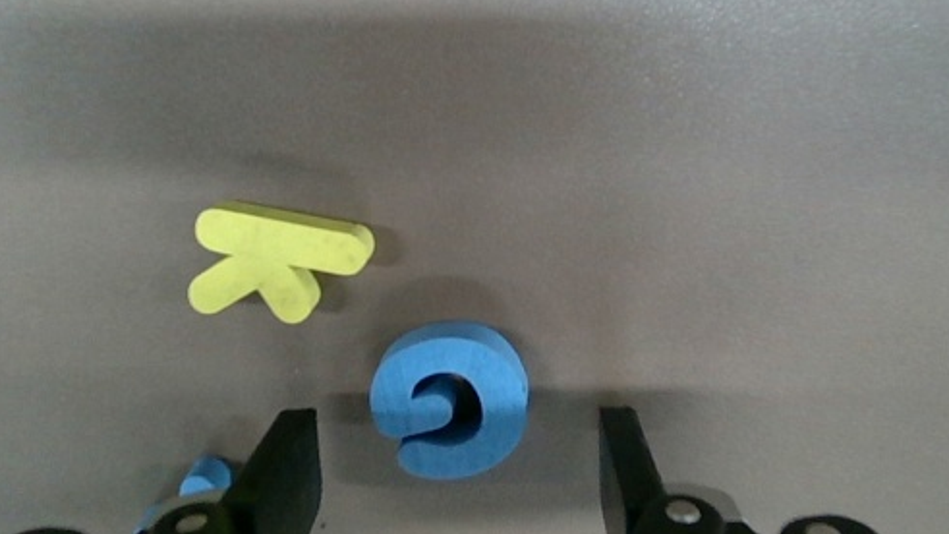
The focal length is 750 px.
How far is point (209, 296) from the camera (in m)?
0.146
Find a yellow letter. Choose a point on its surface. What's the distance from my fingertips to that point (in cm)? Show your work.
Where the fingertips would meet: pixel (457, 449), depth: about 16.4 cm
Yellow letter: pixel (281, 256), depth: about 14.4 cm
Ahead = object depth - fingertip depth = 14.4 - 16.4 = -2.0 cm
Right of the fingertips: about -3.3 cm
Down from the fingertips: about -4.5 cm
Distance = sqrt(ahead^2 + right^2 + down^2) = sqrt((-2.0)^2 + (-3.3)^2 + (-4.5)^2) = 5.9 cm
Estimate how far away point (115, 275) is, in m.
0.153
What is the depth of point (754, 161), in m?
0.145
